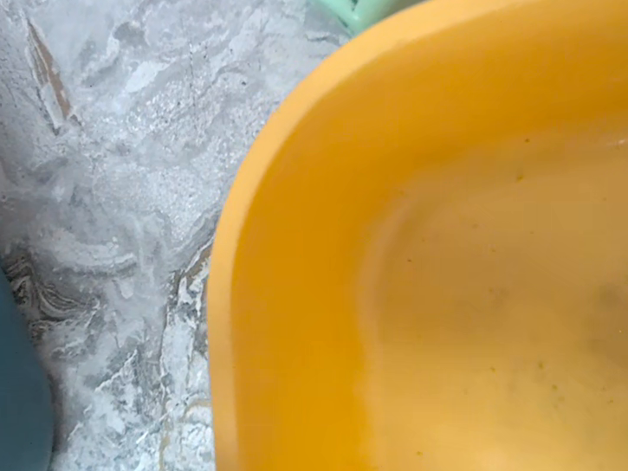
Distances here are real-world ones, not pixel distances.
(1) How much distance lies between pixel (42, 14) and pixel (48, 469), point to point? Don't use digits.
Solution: Seventeen centimetres.
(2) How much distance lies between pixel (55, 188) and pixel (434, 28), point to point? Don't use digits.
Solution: Seventeen centimetres.
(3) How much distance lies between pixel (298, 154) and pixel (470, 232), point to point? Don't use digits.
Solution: Six centimetres.
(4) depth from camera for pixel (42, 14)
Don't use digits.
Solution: Twenty-three centimetres.
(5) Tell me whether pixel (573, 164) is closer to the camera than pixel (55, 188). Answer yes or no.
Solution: Yes.
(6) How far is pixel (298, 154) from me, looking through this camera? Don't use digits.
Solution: Twelve centimetres.
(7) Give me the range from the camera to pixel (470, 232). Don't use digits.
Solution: Sixteen centimetres.
